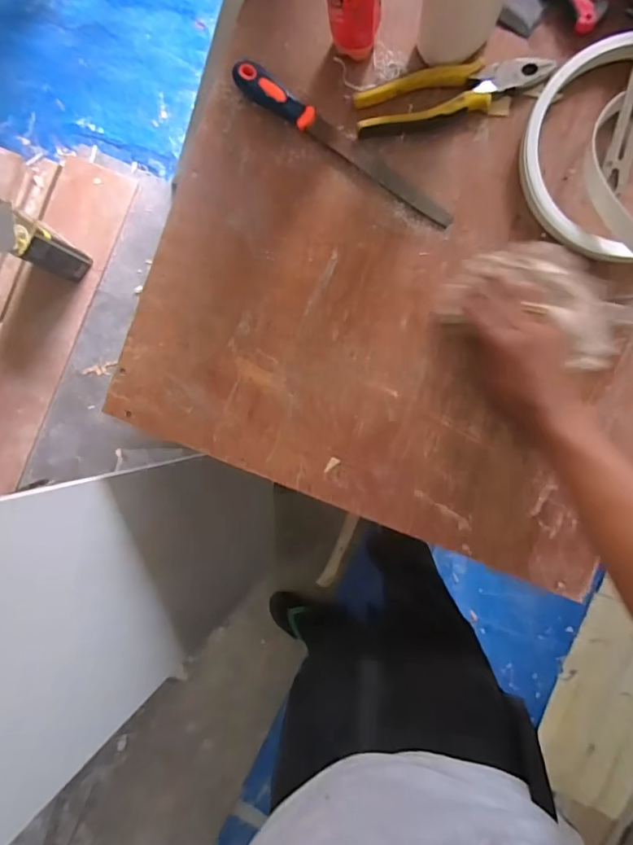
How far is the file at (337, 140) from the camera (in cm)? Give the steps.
Opposite edges: (232, 66), (445, 228)
True size across the line of sight ≈ 29.8 cm
Size in the image = √((445 - 232)² + (228 - 66)²) = 268 px
Focal length ≈ 470 px
Distance = focal length × true size / size in the image = 470 × 29.8 / 268 = 52.3 cm
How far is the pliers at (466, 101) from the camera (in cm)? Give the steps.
Opposite edges: (357, 132), (556, 64)
True size across the line of sight ≈ 22.8 cm
Size in the image = √((556 - 357)² + (132 - 64)²) = 210 px
Distance = focal length × true size / size in the image = 470 × 22.8 / 210 = 51.0 cm
